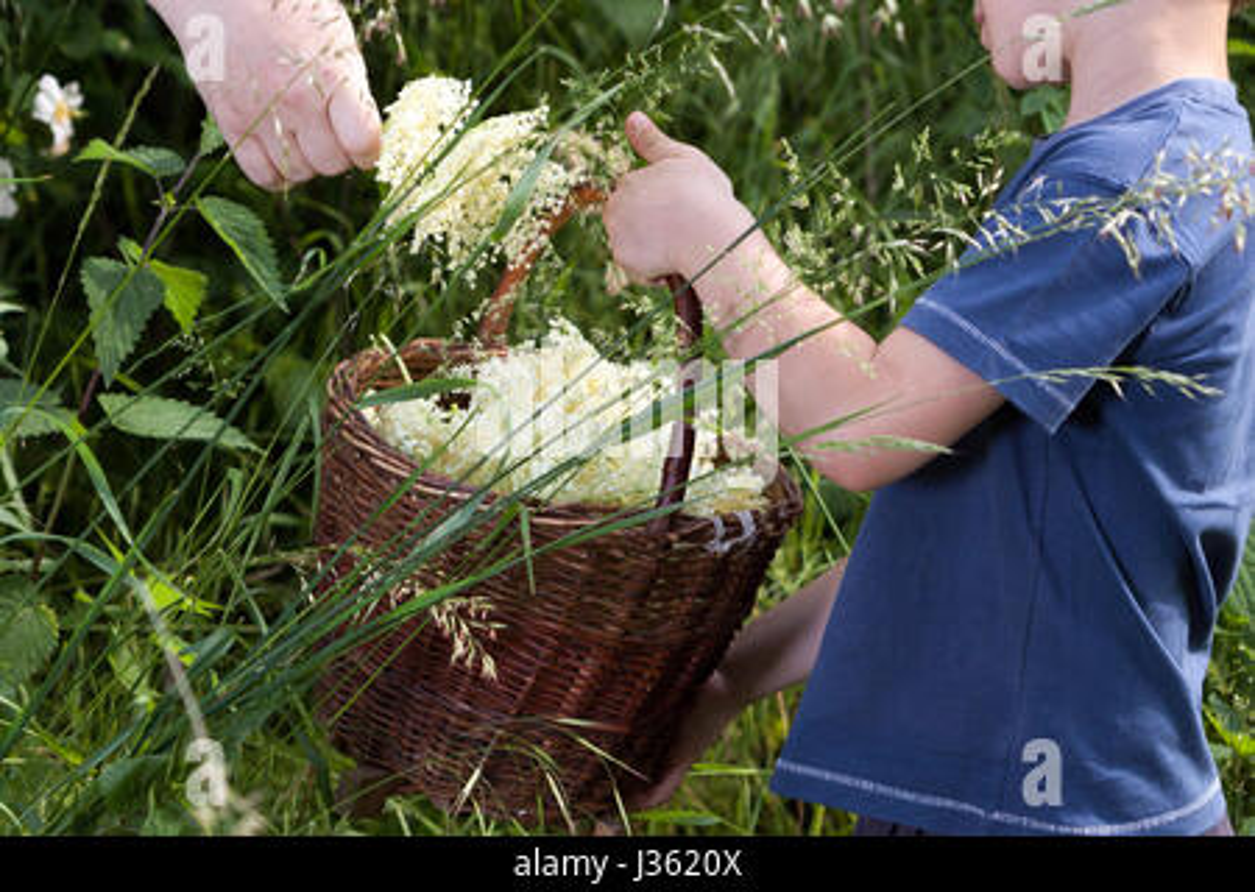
Is the breadth of the wicker basket seen at (550, 614) smaller than 0.1 metres? Reply YES or NO.
NO
Estimate the distance from the camera to the woven basket handle seen at (687, 341). Use meters.
It's 1.37 metres away.
Along the viewing direction, how far away is the wicker basket seen at (550, 614) in meters?
Looks like 1.44 metres.
